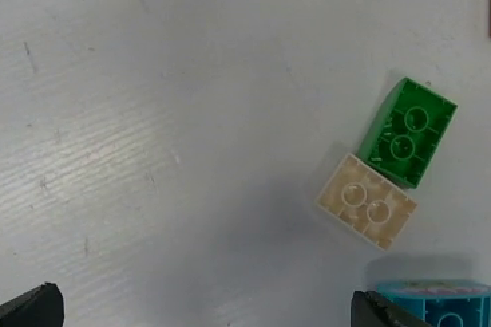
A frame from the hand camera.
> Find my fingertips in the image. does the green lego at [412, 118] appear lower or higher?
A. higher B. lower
A.
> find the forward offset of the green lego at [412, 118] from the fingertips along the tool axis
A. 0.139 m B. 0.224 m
A.
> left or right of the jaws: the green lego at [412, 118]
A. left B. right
B.
